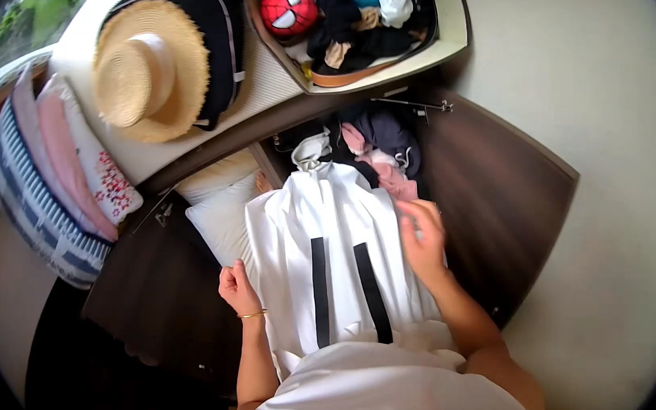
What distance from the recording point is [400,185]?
2.681 ft

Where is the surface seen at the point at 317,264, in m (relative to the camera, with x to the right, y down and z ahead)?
(-0.025, 0.138, 0.555)

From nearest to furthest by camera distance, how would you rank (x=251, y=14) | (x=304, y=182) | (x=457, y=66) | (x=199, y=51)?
1. (x=251, y=14)
2. (x=199, y=51)
3. (x=457, y=66)
4. (x=304, y=182)

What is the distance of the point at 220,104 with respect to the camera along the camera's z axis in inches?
18.25

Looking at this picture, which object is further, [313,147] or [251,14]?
[313,147]

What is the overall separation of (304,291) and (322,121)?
1.666ft

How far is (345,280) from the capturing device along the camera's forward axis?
50.5 cm

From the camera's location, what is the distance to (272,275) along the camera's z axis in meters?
0.571

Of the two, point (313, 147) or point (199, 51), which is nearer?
point (199, 51)

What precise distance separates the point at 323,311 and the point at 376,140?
0.534m

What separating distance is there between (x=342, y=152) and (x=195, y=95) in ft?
1.633

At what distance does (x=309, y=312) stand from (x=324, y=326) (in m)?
0.063

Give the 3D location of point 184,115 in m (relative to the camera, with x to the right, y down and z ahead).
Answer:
(-0.311, -0.189, 0.443)

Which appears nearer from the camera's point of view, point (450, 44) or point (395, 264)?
point (450, 44)

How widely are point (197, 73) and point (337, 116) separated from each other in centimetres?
46.0

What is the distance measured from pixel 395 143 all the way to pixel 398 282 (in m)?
0.419

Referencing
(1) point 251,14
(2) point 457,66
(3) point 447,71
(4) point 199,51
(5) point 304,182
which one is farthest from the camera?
(5) point 304,182

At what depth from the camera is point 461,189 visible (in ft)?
1.812

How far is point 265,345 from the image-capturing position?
40.1 cm

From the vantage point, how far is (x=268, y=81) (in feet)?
1.566

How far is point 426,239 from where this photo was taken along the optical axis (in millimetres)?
346

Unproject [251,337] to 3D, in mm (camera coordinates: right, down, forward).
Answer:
(-136, 240, 383)

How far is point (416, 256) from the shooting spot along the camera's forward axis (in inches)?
14.23
